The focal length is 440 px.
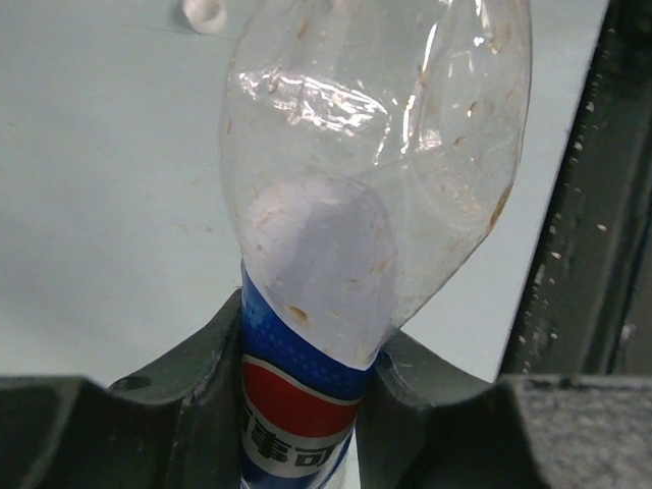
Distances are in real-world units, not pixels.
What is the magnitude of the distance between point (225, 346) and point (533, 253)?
0.269 meters

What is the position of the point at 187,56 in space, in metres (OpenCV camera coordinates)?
(-0.109, -0.147, 0.339)

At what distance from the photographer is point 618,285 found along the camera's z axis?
0.977ft

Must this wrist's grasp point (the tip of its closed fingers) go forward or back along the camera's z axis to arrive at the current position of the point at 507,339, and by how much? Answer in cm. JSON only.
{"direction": "forward", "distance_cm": 14.5}

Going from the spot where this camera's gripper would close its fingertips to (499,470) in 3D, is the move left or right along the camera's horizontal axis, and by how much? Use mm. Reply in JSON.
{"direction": "right", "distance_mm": 21}

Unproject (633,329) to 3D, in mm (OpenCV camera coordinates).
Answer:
(201, 56, 291)

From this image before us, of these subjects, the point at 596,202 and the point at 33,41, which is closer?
the point at 596,202

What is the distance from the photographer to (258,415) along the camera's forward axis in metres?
0.102

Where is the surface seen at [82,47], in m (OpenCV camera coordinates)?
(-0.196, -0.158, 0.342)

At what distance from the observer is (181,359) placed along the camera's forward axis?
3.40 inches

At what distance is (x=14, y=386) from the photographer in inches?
1.30

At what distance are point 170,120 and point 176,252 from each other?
0.335 ft

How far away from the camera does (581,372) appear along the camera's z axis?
0.287m

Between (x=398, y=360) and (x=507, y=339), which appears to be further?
(x=507, y=339)

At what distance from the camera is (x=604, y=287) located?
0.298 metres

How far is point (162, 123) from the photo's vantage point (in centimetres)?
32.7

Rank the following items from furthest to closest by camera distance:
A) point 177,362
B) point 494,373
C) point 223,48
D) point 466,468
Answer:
point 223,48
point 494,373
point 177,362
point 466,468

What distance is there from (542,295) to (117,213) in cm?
30.3

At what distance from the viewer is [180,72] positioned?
1.102 ft

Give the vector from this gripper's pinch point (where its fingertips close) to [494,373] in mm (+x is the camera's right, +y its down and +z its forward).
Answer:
(118, 67, 140)

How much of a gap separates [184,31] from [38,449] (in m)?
0.373

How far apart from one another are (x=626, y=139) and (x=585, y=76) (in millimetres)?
56

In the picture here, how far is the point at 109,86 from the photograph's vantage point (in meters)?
0.334

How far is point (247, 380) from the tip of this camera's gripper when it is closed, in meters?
0.051

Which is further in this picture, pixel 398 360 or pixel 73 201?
pixel 73 201

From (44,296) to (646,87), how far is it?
462 mm

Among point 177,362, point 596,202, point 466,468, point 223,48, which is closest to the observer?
point 466,468
